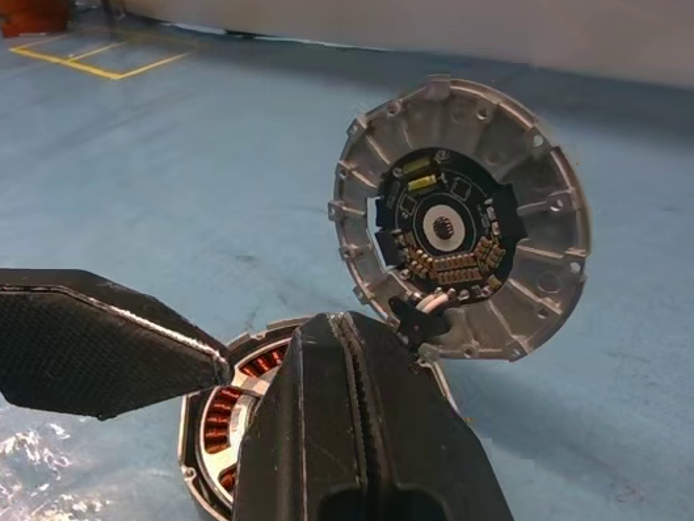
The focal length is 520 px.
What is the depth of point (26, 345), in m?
0.100
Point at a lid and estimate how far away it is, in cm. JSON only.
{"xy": [458, 210], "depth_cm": 16.3}
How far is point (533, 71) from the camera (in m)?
0.520
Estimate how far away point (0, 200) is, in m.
0.408
